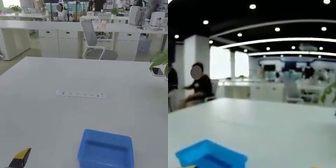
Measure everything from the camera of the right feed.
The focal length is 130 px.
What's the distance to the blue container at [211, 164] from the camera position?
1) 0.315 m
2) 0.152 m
1
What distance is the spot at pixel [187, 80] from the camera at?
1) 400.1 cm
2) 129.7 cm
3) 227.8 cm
1
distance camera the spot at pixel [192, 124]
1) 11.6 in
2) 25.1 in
2
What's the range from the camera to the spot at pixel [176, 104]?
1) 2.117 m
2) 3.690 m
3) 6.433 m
1
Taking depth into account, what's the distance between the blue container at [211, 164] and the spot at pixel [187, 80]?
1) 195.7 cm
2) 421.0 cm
2
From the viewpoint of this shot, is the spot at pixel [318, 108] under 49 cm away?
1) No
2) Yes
1
